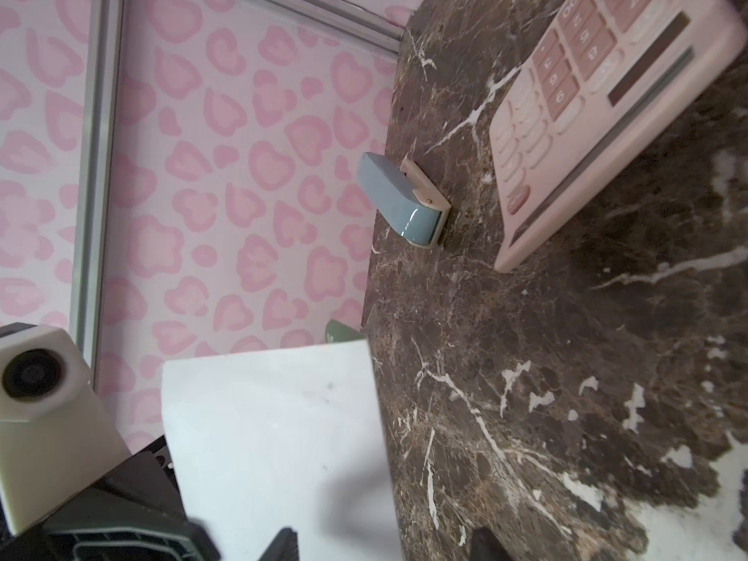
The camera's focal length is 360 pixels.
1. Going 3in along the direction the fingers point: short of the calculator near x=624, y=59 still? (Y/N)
Y.
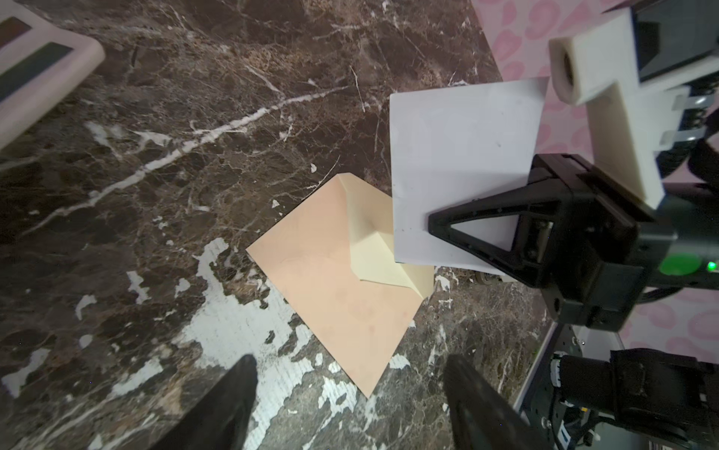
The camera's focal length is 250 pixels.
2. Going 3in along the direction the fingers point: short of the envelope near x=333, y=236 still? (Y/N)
Y.
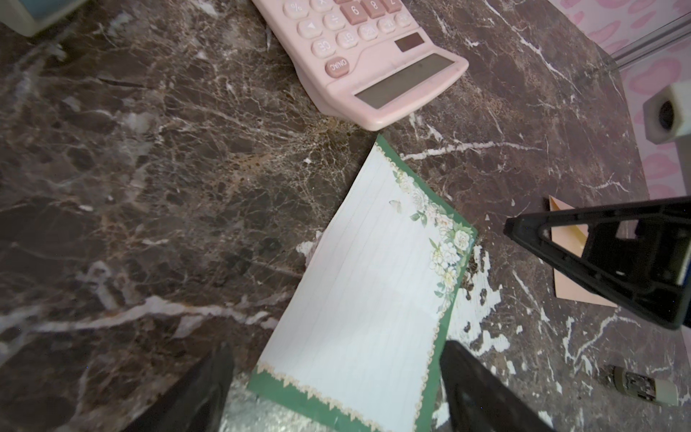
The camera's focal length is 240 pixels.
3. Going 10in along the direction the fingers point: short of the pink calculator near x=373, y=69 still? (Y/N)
N.
